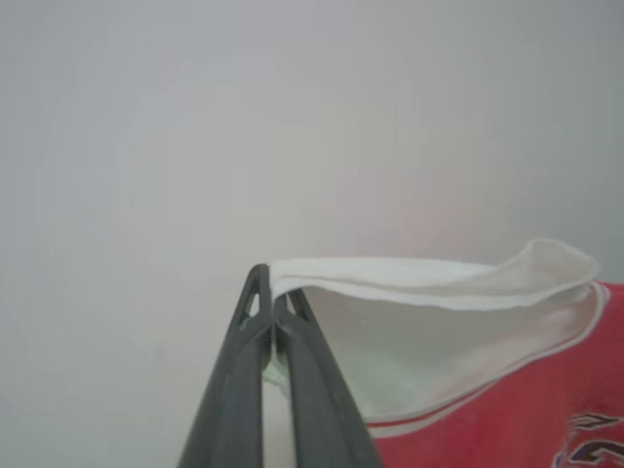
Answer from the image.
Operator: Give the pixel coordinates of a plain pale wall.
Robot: (117, 129)
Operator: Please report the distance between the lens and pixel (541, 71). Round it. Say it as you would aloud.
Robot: thirty-six centimetres
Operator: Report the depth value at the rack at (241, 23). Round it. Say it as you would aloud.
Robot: no rack in view
